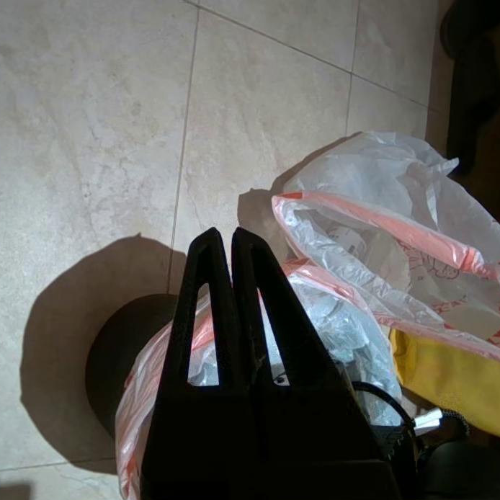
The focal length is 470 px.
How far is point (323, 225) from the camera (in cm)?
66.4
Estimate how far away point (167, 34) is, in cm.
61.0
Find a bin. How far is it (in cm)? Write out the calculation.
Location: (117, 346)
Edge pixels: (92, 410), (150, 294)
Apparent span = √((150 − 92)² + (410 − 294)²) = 130 px
Real span ≈ 15.8 cm
Distance = focal length × real span / apparent span = 470 × 15.8 / 130 = 57.1 cm
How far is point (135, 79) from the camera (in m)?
0.59
